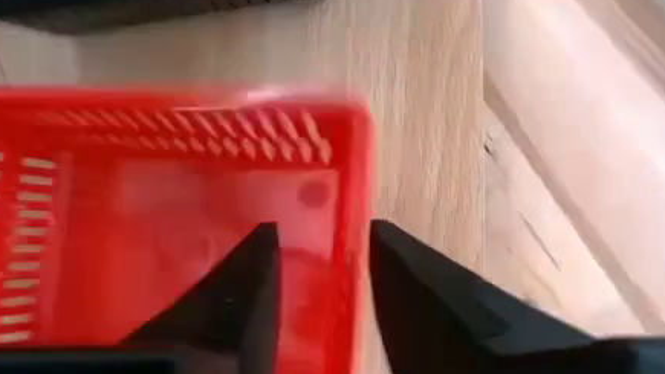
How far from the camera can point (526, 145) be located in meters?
0.23

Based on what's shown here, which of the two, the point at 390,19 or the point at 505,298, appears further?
the point at 390,19

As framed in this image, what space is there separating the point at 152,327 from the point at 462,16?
0.18 metres

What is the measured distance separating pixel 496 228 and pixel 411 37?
9.4 cm

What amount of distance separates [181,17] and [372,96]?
0.09 m

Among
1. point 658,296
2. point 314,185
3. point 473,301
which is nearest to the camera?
point 473,301

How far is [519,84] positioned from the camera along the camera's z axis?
23.4 centimetres

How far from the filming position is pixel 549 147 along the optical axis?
23.1 cm

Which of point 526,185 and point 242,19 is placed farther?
point 526,185

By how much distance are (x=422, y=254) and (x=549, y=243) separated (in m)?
0.16

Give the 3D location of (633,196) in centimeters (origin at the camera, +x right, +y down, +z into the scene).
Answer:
(12.8, 0.3, 22.6)

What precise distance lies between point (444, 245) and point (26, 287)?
0.503 ft

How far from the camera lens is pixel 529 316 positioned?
70 millimetres

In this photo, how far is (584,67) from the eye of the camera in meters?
0.23

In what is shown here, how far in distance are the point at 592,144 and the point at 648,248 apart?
0.05 m

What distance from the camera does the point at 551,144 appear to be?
231 mm

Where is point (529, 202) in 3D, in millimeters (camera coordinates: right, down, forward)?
(87, 6, 230)

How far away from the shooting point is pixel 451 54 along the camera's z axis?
196mm

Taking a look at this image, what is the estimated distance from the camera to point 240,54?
0.20 metres

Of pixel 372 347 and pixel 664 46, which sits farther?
pixel 664 46

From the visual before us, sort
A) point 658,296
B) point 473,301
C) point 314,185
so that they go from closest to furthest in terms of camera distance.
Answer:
point 473,301, point 314,185, point 658,296

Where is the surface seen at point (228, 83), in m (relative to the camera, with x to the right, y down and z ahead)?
(-0.044, -0.044, 0.203)

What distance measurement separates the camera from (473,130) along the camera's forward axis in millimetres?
193
